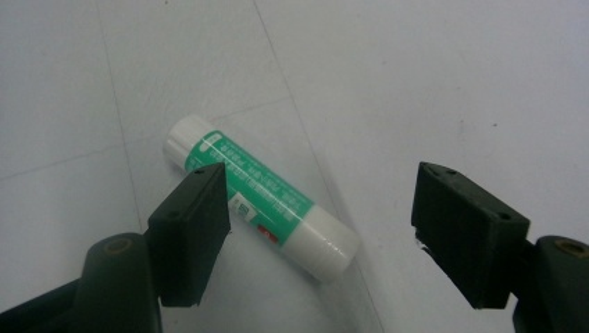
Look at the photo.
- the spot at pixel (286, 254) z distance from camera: 13.4 centimetres
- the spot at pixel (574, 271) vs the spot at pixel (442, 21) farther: the spot at pixel (442, 21)
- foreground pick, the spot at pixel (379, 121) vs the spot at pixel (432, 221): the spot at pixel (432, 221)
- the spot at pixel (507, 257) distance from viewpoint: 6.7 centimetres
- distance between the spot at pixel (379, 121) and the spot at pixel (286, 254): 8.9 centimetres
